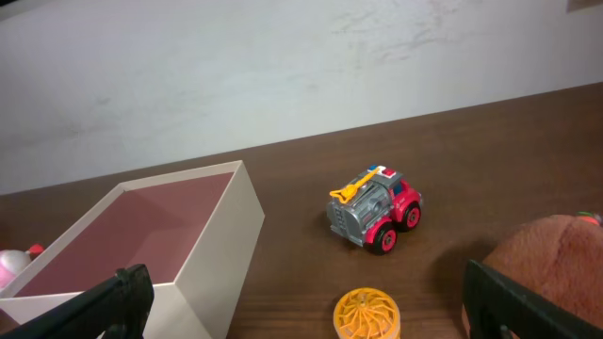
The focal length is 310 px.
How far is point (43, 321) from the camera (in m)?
0.062
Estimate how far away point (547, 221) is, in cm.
19.8
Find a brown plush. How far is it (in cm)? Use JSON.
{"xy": [552, 259], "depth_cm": 18.5}
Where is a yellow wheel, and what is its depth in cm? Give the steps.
Location: (368, 315)
Edge pixels: (334, 313), (399, 313)
Apparent size = 399 - 334 = 65 px
Actual size: about 5.1 cm
Distance = focal length * actual size / apparent size = 310 * 5.1 / 65 = 24.3 cm
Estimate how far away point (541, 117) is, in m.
0.472
